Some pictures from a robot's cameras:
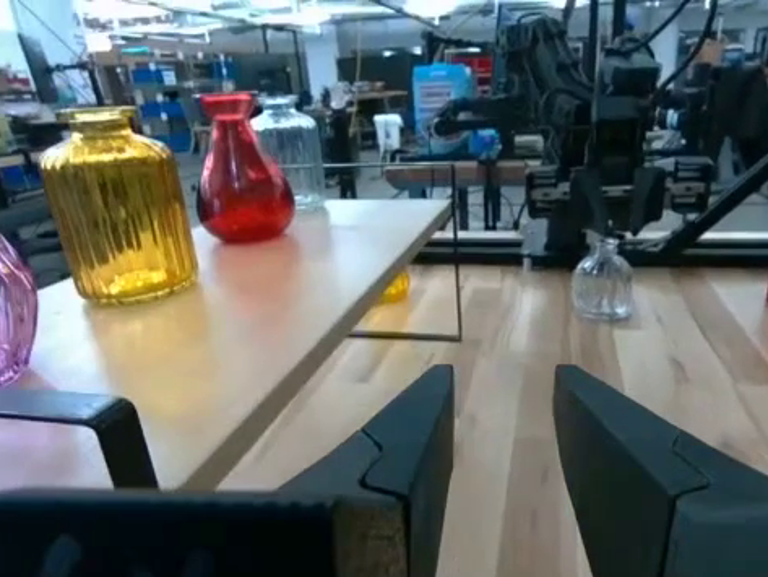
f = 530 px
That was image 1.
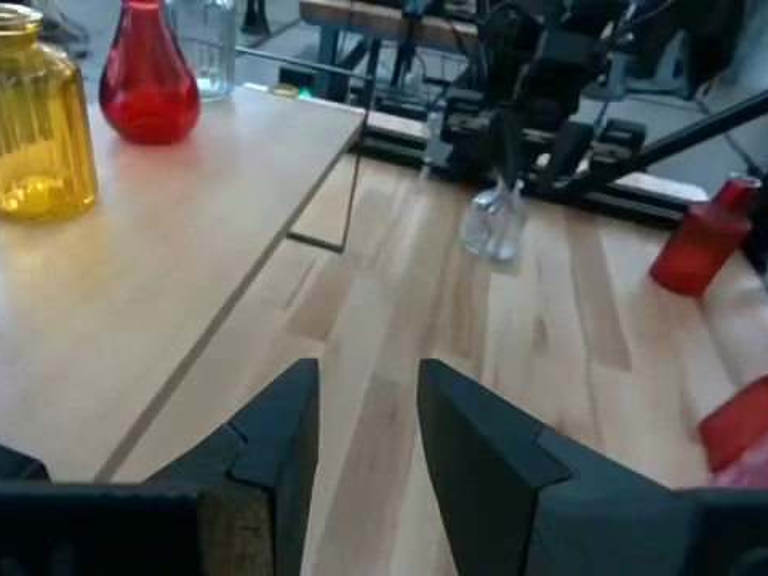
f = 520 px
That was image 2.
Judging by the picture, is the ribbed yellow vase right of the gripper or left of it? Left
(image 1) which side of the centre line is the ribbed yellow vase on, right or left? Left
